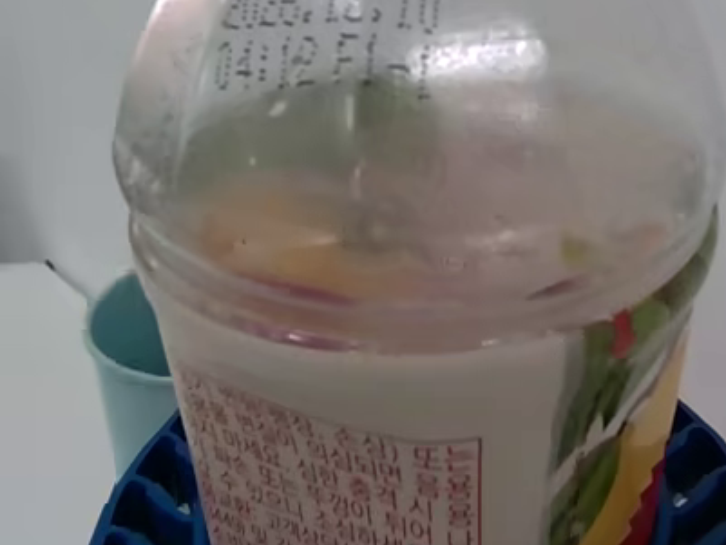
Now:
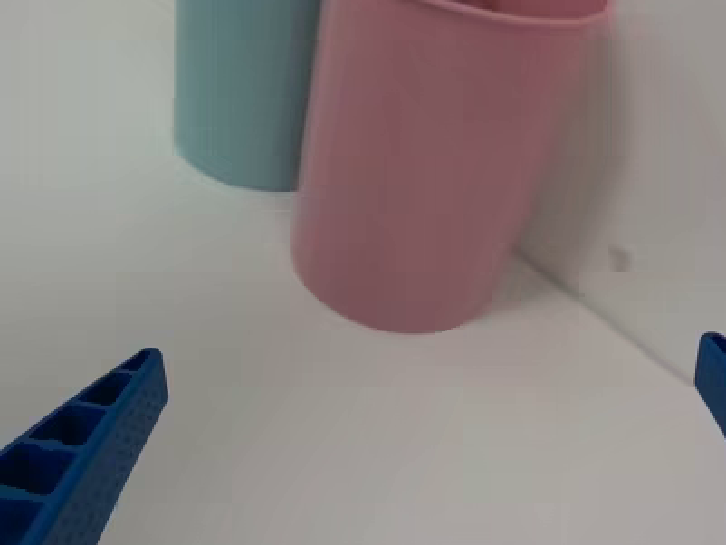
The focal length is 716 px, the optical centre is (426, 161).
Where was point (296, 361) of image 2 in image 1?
out of view
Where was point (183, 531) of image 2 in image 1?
out of view
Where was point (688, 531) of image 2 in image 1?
out of view
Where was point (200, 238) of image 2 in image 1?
out of view
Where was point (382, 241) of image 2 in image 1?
out of view
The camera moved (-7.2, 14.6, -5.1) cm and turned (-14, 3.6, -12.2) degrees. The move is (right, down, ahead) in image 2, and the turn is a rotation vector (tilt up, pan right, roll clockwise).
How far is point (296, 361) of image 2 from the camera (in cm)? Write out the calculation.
In image 1: out of view, so can't triangulate
Estimated depth ≈ 42.2 cm
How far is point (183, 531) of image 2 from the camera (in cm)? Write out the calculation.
In image 1: out of view, so can't triangulate
Estimated depth ≈ 32.5 cm
